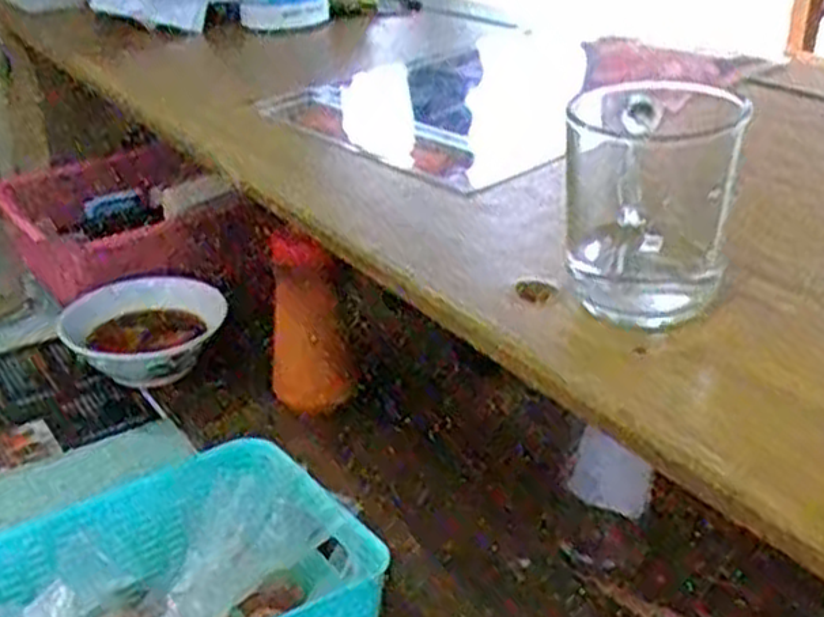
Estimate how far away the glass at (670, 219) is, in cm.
44.2
